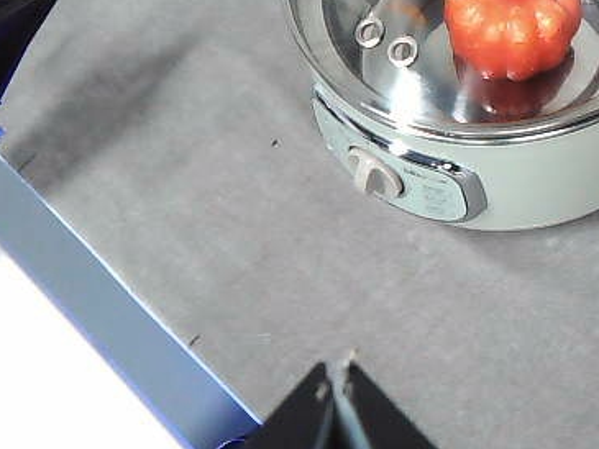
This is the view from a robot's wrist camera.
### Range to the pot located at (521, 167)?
The camera is 0.379 meters from the pot located at (521, 167).

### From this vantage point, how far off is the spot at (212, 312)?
Its depth is about 0.519 meters.

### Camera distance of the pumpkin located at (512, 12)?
The depth is 0.419 meters.

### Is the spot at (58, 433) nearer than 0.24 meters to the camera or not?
No

